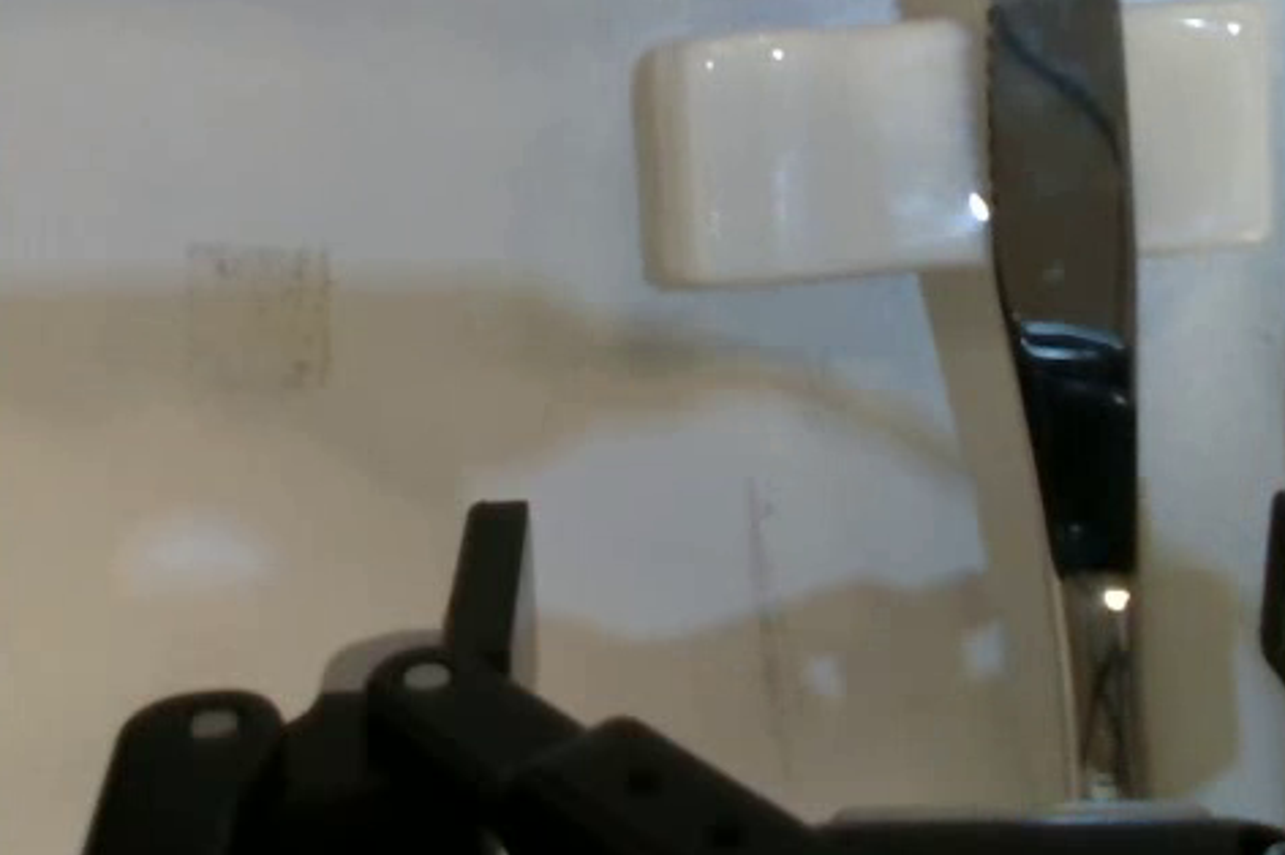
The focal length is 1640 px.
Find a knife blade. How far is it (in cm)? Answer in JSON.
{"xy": [1054, 39], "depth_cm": 20.4}
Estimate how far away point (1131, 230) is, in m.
0.204
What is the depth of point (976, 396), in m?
0.224
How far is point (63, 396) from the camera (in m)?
0.223
